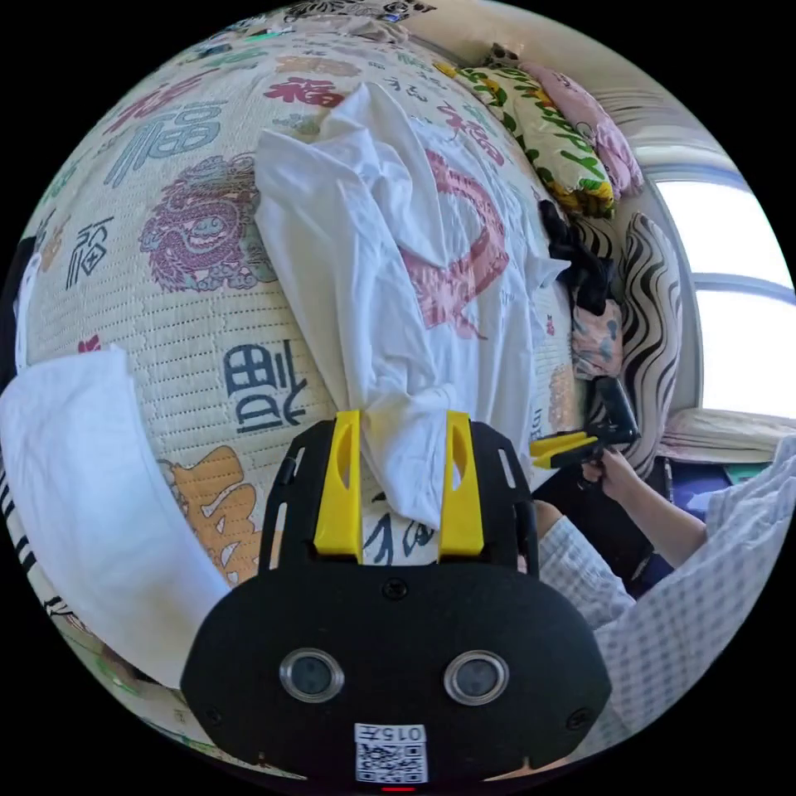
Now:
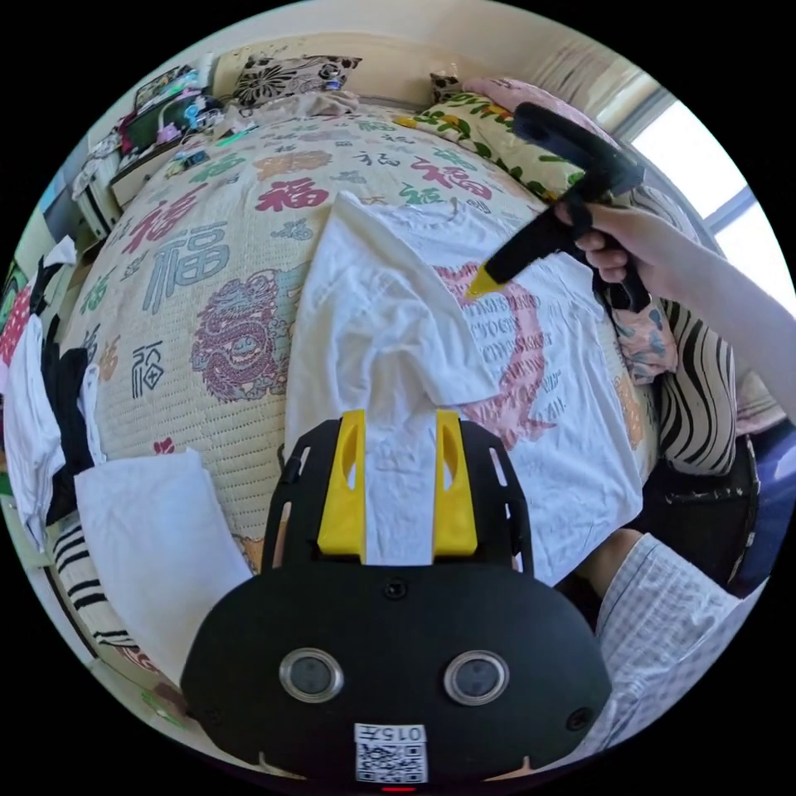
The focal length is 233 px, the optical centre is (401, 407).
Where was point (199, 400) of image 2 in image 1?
[139, 287]
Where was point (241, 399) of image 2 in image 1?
[190, 289]
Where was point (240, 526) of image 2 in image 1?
[169, 449]
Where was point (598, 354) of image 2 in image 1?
[552, 338]
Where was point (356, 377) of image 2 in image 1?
[332, 287]
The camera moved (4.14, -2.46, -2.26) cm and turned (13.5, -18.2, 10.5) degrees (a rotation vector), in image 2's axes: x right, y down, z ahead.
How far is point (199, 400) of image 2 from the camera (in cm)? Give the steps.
In image 1: (139, 287)
Lens distortion: too large to triangulate
Depth ~ 22.9 cm
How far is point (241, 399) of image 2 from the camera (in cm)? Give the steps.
In image 1: (190, 289)
Lens distortion: too large to triangulate
Depth ~ 24.5 cm
